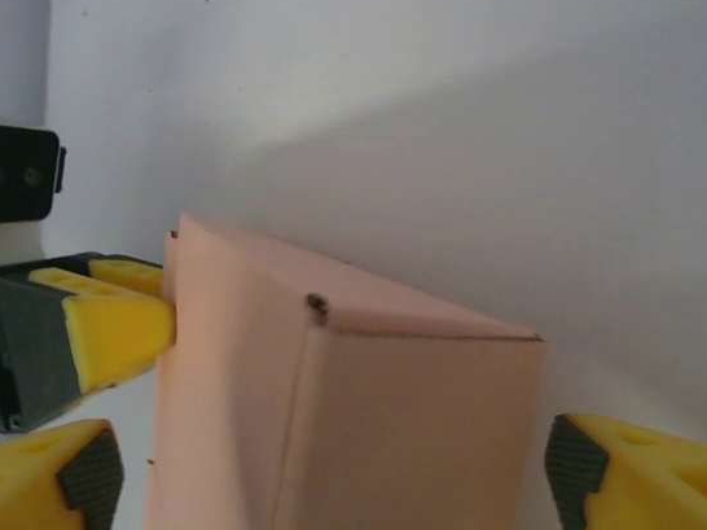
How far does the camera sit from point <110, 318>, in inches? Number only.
6.0
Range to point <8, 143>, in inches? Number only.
6.8
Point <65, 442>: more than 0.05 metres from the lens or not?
yes
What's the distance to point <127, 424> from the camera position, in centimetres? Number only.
31.6
